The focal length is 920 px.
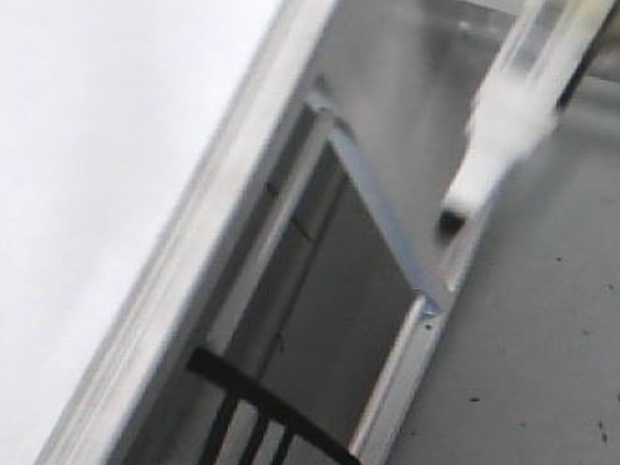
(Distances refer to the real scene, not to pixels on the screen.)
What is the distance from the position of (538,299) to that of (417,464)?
25.0 centimetres

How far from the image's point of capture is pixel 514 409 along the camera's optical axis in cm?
106.4

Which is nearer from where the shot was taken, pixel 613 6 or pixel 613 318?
pixel 613 6

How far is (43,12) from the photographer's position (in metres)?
0.29

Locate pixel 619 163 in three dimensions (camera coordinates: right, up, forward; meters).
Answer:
(0.395, 0.089, 1.153)

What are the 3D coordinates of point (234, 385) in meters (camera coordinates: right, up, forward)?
(-0.035, -0.072, 0.433)

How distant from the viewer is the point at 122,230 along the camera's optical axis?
0.994 feet

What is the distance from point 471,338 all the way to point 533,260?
0.13m

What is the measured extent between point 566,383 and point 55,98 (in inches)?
34.90

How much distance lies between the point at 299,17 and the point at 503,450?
820 millimetres

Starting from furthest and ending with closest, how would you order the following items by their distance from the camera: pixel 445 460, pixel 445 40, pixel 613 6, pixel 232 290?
1. pixel 445 460
2. pixel 445 40
3. pixel 232 290
4. pixel 613 6

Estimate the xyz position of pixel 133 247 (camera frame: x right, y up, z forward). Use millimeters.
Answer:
(-56, -5, 305)

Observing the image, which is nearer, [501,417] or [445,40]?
[445,40]

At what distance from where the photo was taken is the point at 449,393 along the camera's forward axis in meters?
1.09

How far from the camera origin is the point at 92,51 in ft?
0.97

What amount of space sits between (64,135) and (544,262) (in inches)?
36.06

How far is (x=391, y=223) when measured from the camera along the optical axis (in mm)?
562

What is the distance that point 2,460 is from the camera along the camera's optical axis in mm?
284

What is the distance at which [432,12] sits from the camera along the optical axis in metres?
0.54

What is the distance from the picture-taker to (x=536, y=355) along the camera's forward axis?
3.557 feet

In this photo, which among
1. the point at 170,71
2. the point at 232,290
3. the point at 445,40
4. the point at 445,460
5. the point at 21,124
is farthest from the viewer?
the point at 445,460

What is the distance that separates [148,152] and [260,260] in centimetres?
13.8

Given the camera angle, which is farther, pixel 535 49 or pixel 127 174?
pixel 127 174
